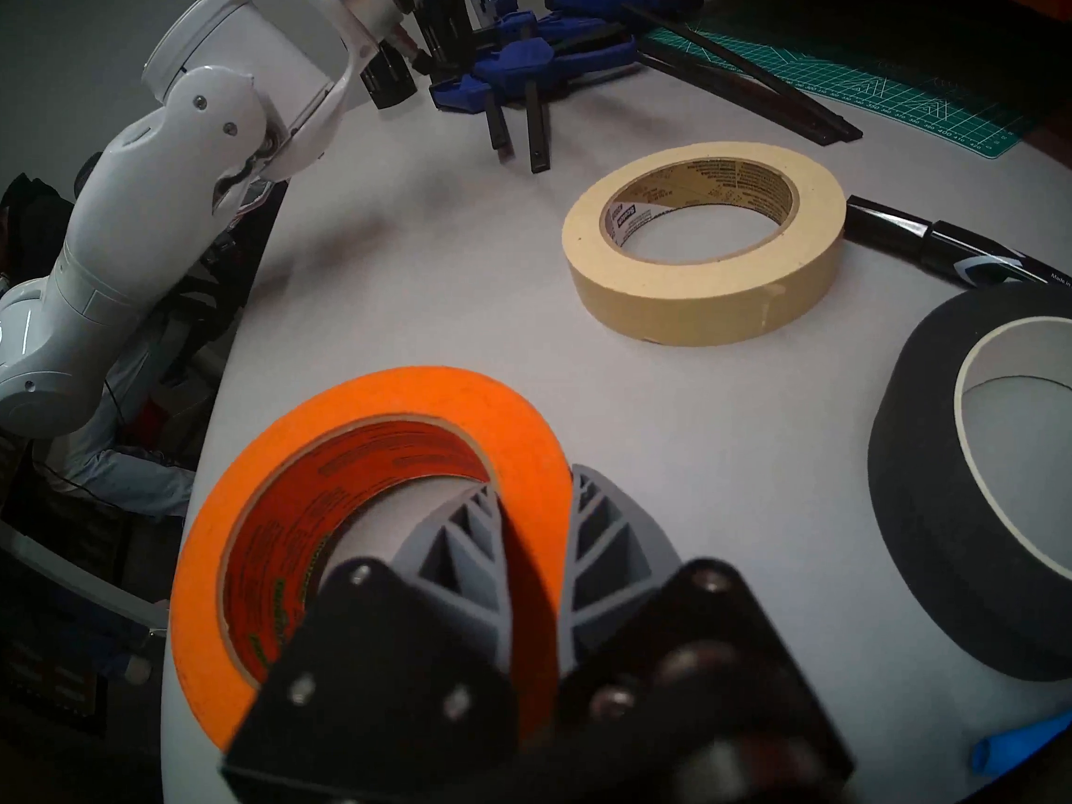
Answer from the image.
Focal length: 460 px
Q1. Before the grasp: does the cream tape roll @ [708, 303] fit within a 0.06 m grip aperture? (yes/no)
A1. no

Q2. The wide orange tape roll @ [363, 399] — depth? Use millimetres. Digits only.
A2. 148

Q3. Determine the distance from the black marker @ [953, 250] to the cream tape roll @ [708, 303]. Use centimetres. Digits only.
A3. 9.4

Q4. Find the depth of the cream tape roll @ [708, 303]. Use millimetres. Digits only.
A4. 152

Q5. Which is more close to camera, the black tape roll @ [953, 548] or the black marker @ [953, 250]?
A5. black tape roll

